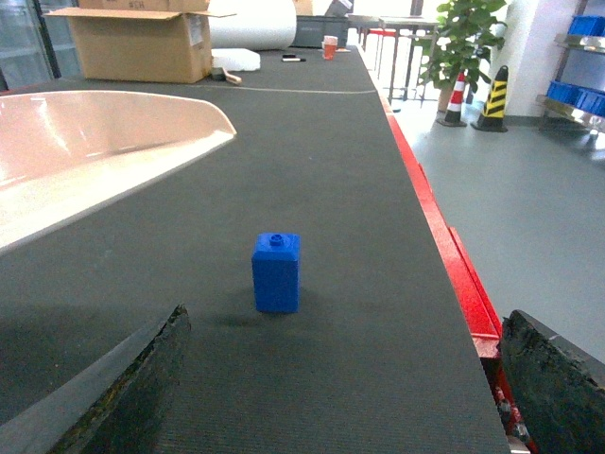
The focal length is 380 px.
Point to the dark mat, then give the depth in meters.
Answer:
(359, 189), 0.696 meters

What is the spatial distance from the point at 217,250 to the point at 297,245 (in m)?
0.159

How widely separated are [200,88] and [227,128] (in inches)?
48.63

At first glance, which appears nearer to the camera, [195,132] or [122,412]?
[122,412]

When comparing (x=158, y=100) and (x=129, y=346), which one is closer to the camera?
(x=129, y=346)

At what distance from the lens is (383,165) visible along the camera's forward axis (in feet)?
2.629

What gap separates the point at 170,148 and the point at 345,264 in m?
0.253

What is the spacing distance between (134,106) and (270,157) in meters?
0.496

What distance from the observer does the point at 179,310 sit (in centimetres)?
10.4

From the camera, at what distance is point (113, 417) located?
0.067m

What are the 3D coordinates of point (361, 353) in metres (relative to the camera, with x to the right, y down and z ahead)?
(0.049, 0.112, 0.358)

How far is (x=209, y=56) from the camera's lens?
5.445ft

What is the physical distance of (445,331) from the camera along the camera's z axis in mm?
386

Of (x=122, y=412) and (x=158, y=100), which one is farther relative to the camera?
(x=158, y=100)

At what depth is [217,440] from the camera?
0.939ft

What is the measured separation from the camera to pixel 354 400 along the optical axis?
31.6 cm

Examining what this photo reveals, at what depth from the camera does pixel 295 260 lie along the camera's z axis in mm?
366

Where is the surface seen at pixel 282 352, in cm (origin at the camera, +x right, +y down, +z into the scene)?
(-2.6, 11.1, 35.6)
